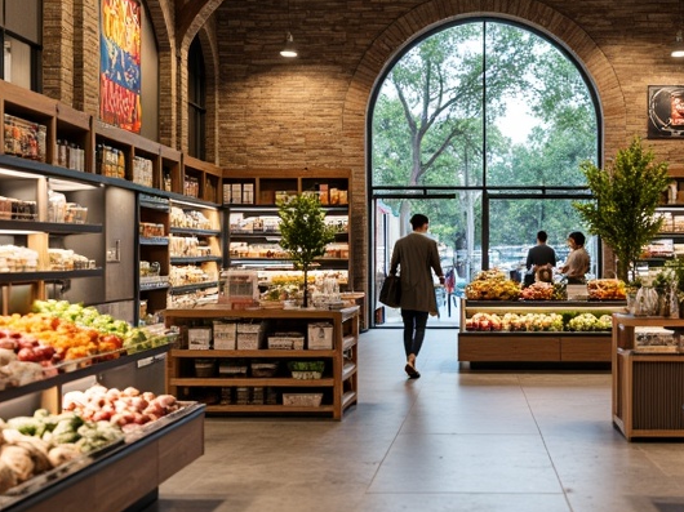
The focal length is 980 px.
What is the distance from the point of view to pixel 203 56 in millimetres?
15820

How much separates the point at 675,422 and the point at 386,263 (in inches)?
387

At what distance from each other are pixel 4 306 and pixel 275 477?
8.10 ft

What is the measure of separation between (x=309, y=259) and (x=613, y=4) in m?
8.25

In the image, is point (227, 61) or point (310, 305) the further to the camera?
point (227, 61)

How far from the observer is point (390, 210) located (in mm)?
16683

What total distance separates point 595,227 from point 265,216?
6.40 m

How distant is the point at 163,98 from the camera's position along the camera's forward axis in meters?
13.5

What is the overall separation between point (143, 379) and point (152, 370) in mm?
191

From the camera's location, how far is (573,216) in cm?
1603

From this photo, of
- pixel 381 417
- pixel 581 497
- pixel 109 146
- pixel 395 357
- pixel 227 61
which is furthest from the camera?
pixel 227 61

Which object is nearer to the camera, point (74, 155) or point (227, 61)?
point (74, 155)

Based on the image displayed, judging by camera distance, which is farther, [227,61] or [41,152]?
[227,61]

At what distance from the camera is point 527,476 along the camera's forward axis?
19.8ft

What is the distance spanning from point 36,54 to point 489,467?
19.7ft

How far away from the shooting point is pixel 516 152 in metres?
16.0

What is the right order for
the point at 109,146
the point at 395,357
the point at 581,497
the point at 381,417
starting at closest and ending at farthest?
1. the point at 581,497
2. the point at 381,417
3. the point at 109,146
4. the point at 395,357

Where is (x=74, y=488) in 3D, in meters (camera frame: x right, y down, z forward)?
(-1.10, 0.96, 4.39)

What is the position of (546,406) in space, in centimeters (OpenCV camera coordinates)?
(182, 134, 867)

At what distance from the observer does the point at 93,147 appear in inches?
390

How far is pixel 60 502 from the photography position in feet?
13.9

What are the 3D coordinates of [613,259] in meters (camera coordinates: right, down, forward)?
(4.15, 0.07, 14.70)

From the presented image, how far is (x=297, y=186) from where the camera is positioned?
1541 cm
